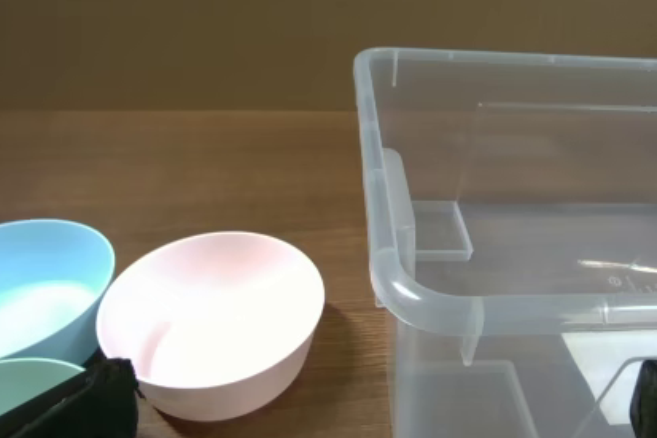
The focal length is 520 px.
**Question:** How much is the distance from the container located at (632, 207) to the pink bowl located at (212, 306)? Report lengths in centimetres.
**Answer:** 36.3 cm.

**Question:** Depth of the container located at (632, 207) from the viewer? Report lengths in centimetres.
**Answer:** 46.2 cm.

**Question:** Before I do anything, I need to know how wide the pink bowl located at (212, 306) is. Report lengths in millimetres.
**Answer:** 113 mm.

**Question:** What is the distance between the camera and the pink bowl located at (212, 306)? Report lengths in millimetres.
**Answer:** 330 mm.

